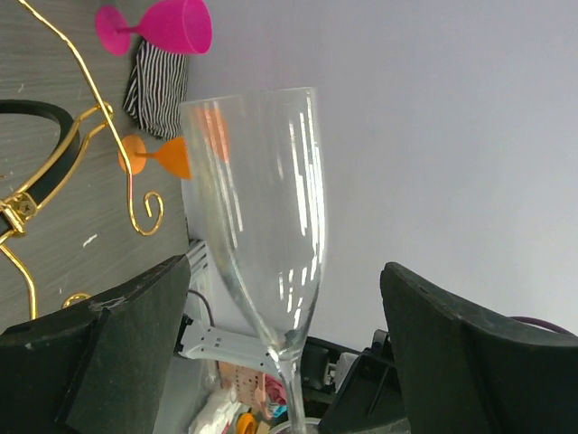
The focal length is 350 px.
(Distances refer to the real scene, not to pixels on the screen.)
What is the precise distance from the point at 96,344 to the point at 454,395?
0.082m

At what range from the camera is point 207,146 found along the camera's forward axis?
0.129 m

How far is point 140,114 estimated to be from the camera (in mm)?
647

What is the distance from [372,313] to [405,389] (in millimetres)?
758

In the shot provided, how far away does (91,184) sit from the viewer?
584 mm

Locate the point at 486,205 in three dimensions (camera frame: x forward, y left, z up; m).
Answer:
(0.685, -0.385, 0.025)

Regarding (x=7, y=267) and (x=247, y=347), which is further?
(x=247, y=347)

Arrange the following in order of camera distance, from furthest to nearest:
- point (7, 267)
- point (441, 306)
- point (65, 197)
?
point (65, 197), point (7, 267), point (441, 306)

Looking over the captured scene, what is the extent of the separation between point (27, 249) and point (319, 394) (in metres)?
0.482

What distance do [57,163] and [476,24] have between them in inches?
26.33

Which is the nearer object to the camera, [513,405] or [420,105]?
[513,405]

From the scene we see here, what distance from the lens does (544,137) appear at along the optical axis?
61.8cm

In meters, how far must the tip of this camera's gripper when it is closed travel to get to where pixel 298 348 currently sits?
0.053

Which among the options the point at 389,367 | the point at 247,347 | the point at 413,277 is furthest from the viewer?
the point at 247,347

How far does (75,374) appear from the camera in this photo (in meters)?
0.069

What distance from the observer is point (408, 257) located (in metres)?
0.771

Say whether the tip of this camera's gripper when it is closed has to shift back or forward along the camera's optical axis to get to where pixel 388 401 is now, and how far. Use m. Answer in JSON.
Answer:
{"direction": "forward", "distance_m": 0.094}

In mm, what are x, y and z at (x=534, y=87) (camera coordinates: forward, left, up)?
(598, -419, 225)

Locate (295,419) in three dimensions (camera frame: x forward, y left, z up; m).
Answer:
(0.189, -0.004, -0.108)

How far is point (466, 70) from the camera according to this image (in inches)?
24.59

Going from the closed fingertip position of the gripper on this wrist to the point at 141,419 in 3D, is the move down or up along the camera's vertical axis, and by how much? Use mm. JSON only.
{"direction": "down", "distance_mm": 41}

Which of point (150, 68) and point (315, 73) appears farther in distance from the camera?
point (315, 73)

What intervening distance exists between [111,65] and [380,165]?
0.529 meters

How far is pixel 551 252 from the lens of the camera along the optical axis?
679 millimetres

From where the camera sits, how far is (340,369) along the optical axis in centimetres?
57.5

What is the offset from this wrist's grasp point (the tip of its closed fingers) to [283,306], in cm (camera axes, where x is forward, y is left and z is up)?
(0.6, 0.0, -2.1)

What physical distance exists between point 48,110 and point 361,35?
0.560 m
